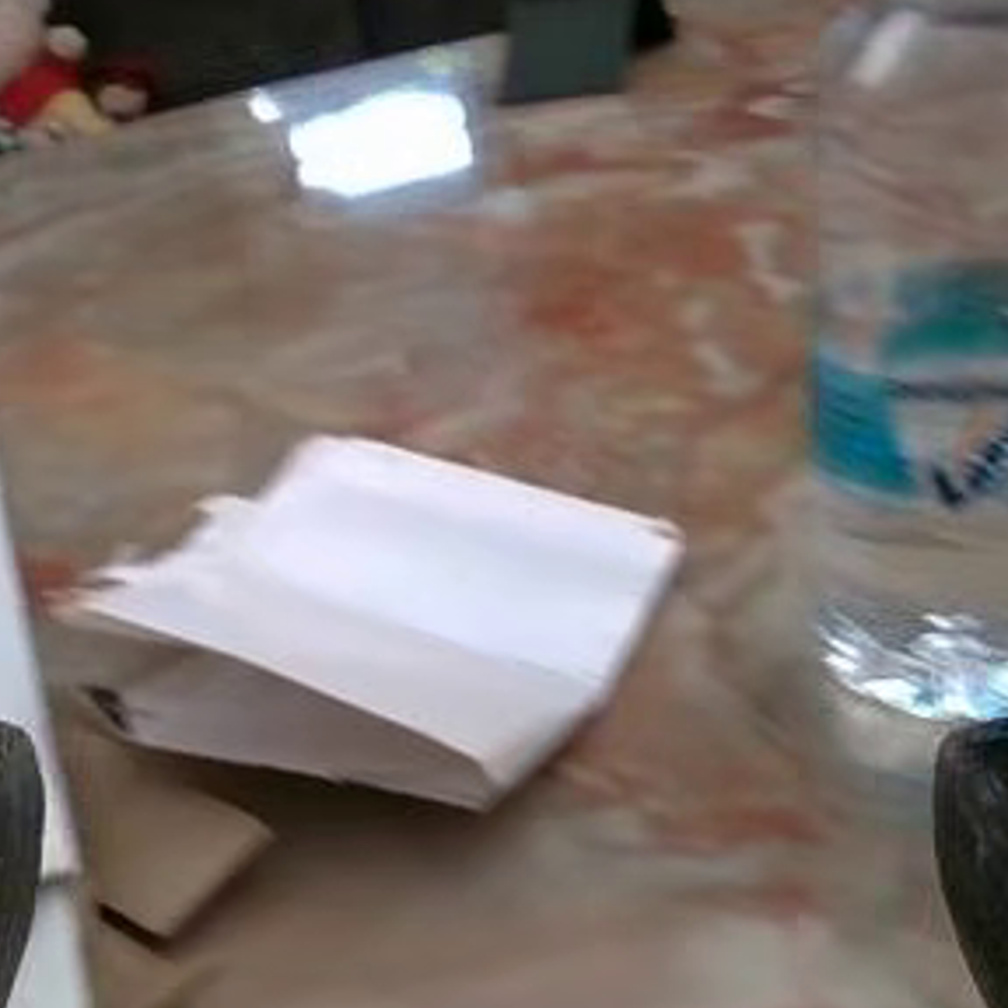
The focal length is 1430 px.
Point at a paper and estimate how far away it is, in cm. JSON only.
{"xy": [407, 624], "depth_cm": 27.0}
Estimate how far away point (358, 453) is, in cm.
33.0
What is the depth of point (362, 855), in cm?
24.7
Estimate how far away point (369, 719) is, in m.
0.24
